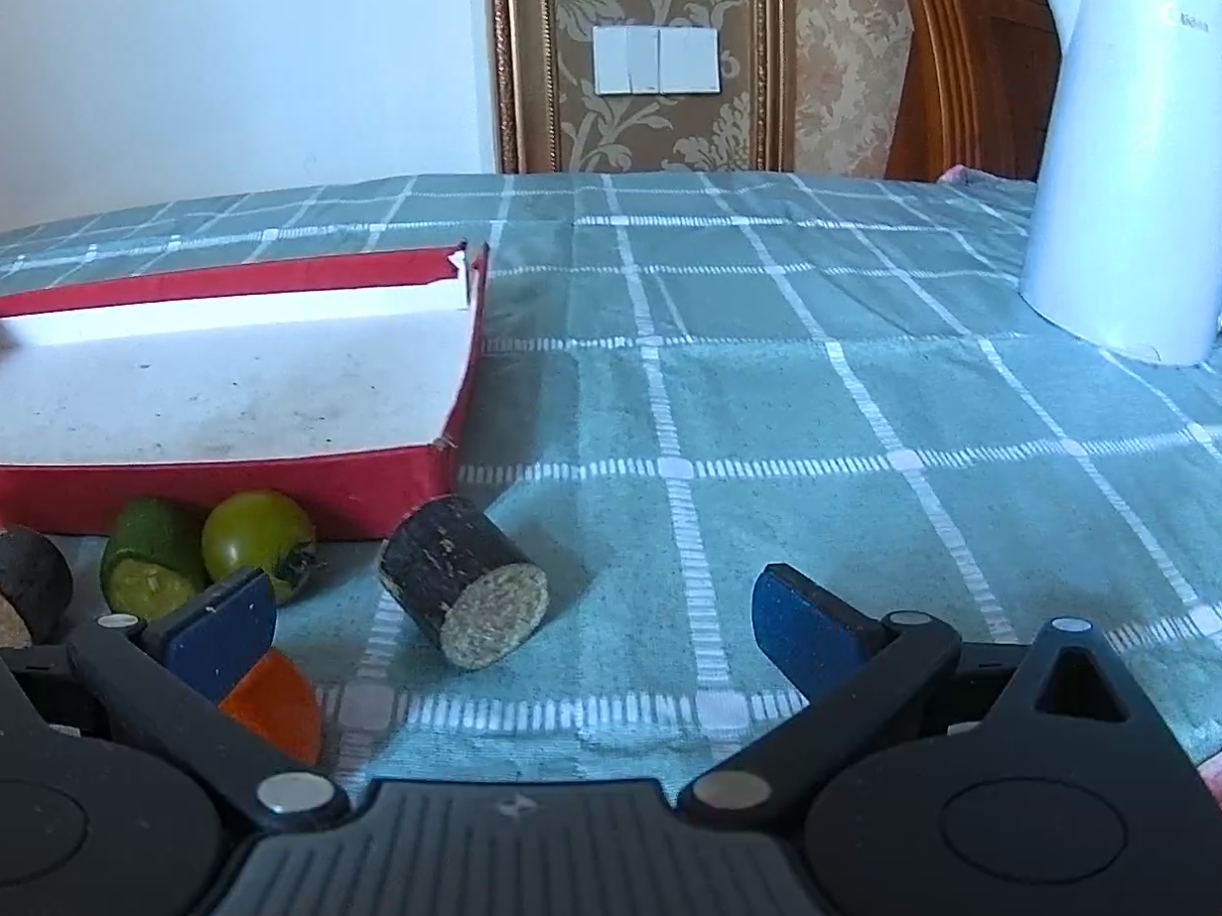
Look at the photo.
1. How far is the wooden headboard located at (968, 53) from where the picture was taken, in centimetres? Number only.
86.6
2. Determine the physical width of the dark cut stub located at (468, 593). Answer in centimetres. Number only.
3.1
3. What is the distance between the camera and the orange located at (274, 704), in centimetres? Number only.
14.1
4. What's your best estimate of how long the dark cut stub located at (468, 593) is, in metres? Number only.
0.044
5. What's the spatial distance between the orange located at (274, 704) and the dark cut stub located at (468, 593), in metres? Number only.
0.052
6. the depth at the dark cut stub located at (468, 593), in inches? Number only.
6.7
